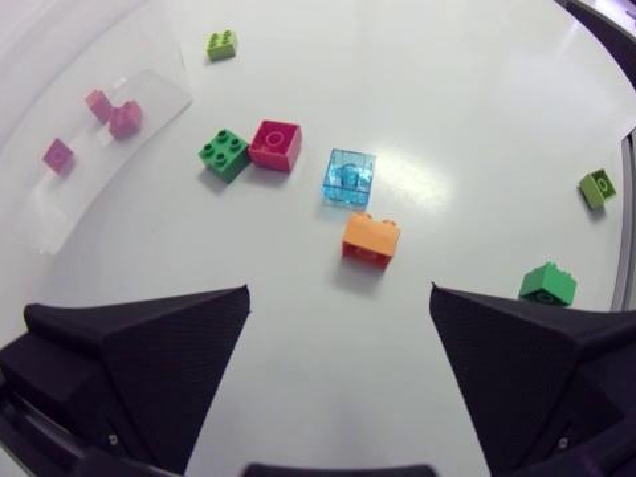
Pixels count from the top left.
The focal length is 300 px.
Of pixel column 233, row 302 and pixel column 296, row 281, which one is farther from the camera?
(1) pixel column 296, row 281
(2) pixel column 233, row 302
1
Of pixel column 473, row 236 and pixel column 212, row 53, which one is farther from the camera?
(1) pixel column 212, row 53
(2) pixel column 473, row 236
1
Of pixel column 465, row 215 and pixel column 211, row 123, which one is farther from the camera?
(1) pixel column 211, row 123
(2) pixel column 465, row 215
1
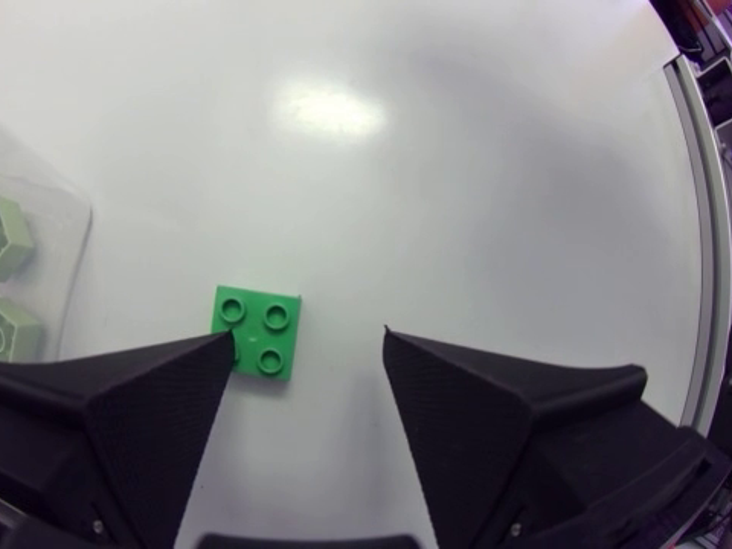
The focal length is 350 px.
Of pixel column 153, row 301 and pixel column 531, row 110, which one is farther from the camera?
(1) pixel column 153, row 301
(2) pixel column 531, row 110
2
Of pixel column 282, row 78 and pixel column 543, row 154, which one is farther from the camera?
(1) pixel column 282, row 78
(2) pixel column 543, row 154
2
